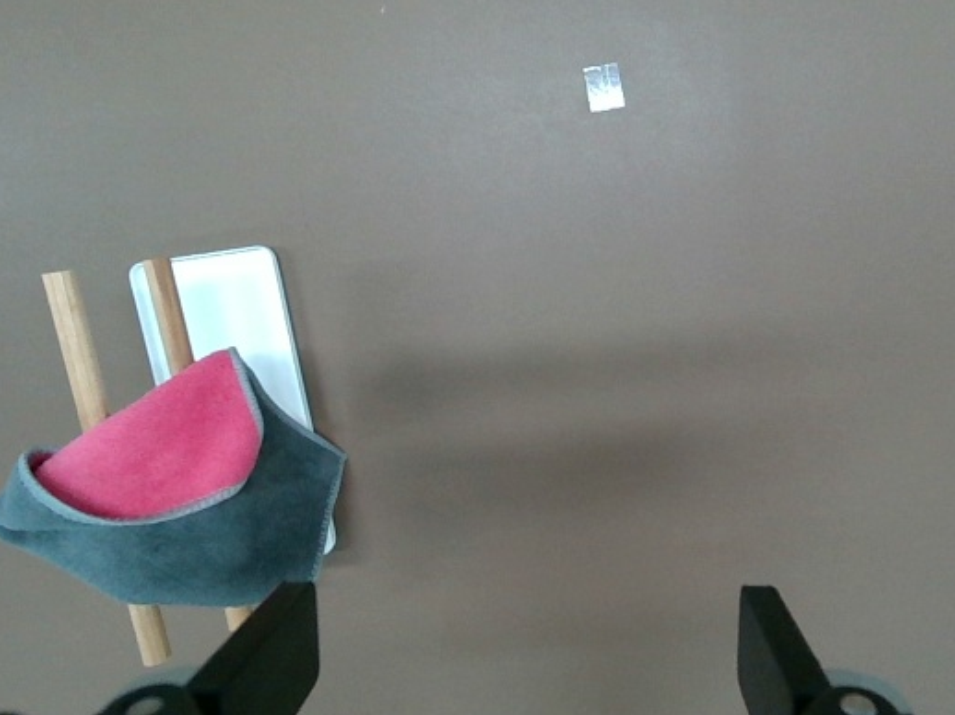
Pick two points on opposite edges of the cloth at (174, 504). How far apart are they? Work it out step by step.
Real span ~ 13.7 cm
Edge pixels: (124, 409), (227, 605)
Span in the image = sqrt((227 - 124)**2 + (605 - 409)**2) = 221 px
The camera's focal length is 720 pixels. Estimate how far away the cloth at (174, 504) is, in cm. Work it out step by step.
Depth = focal length * real span / span in the image = 720 * 13.7 / 221 = 44.6 cm
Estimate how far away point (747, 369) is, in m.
0.535
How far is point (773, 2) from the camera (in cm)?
49.1
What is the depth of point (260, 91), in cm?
50.1
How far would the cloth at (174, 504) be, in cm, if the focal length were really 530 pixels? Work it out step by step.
Depth = focal length * real span / span in the image = 530 * 13.7 / 221 = 32.9 cm
